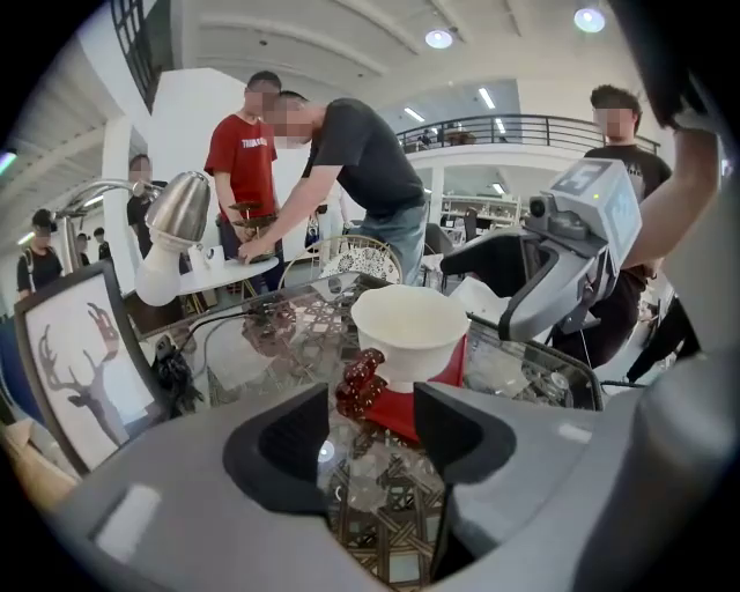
please estimate depth for the spot at pixel 362,135
[a] 0.11 metres
[b] 0.24 metres
[c] 1.06 metres
[d] 0.50 metres
Answer: [d] 0.50 metres
distance the spot at pixel 463,251 and the spot at pixel 391,409
[a] 0.34 metres
[b] 0.10 metres
[c] 0.19 metres
Answer: [c] 0.19 metres
I want to know how far the spot at pixel 463,251 is from the camera.
[a] 0.32 metres
[b] 0.19 metres
[c] 0.11 metres
Answer: [b] 0.19 metres
How much distance lies between the spot at pixel 518,305 and the spot at pixel 378,354, point to point?
[a] 0.30 metres
[b] 0.06 metres
[c] 0.10 metres
[d] 0.17 metres
Answer: [c] 0.10 metres
Between the spot at pixel 378,354 and the spot at pixel 431,265, what's closest to the camera?
[a] the spot at pixel 431,265
[b] the spot at pixel 378,354
Answer: [b] the spot at pixel 378,354
